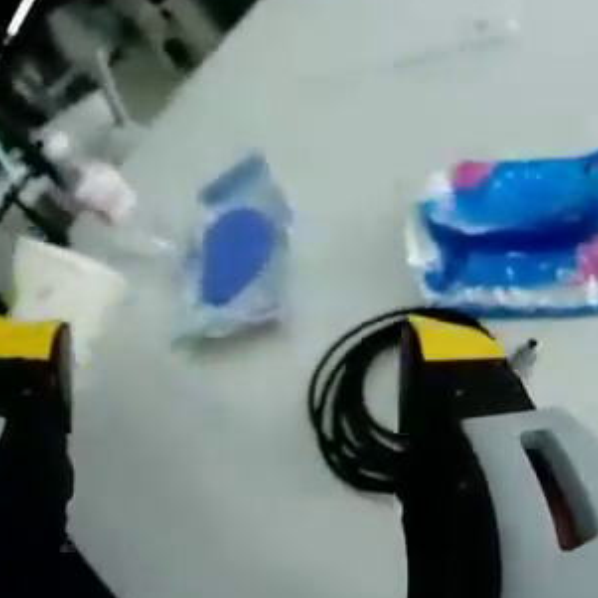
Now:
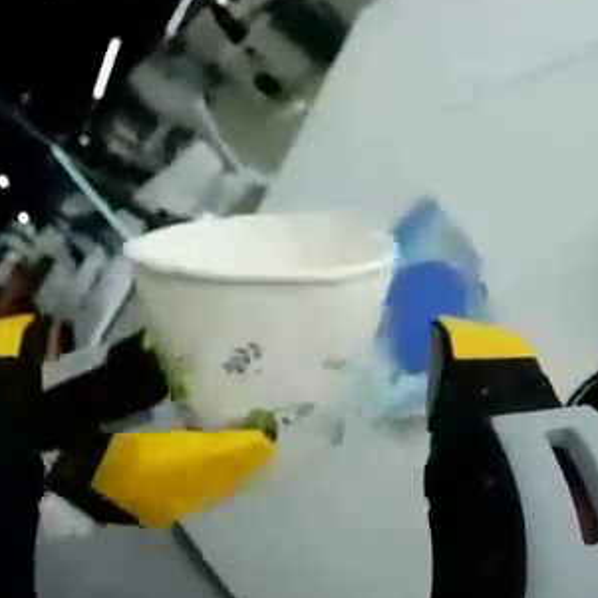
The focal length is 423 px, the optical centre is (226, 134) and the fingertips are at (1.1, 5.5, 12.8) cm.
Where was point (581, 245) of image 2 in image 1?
[377, 210]
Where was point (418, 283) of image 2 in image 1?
[234, 226]
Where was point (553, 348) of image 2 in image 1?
[334, 298]
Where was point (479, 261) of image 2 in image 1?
[289, 213]
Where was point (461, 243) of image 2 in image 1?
[277, 196]
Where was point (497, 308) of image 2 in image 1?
[297, 258]
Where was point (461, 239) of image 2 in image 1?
[278, 192]
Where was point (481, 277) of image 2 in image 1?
[288, 227]
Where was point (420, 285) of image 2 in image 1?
[236, 228]
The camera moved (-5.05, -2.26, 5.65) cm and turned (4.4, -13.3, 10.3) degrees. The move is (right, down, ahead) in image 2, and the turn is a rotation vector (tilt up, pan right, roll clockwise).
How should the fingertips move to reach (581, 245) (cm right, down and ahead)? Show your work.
Match in image 1: (377, 210)
Lens distortion: too large to triangulate
Estimated depth ≈ 20.8 cm
Right of the camera ≈ 24.7 cm
Down from the camera ≈ 7.7 cm
Offset = (right, down, depth) - fingertips = (24.7, 7.7, 20.8) - (1.1, 5.5, 12.8) = (23.6, 2.2, 8.0) cm
Between the fingers? no
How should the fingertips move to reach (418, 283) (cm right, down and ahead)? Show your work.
Match in image 1: (234, 226)
Lens distortion: too large to triangulate
Estimated depth ≈ 32.8 cm
Right of the camera ≈ 16.9 cm
Down from the camera ≈ 13.1 cm
Offset = (right, down, depth) - fingertips = (16.9, 13.1, 32.8) - (1.1, 5.5, 12.8) = (15.8, 7.6, 20.0) cm
Between the fingers? no
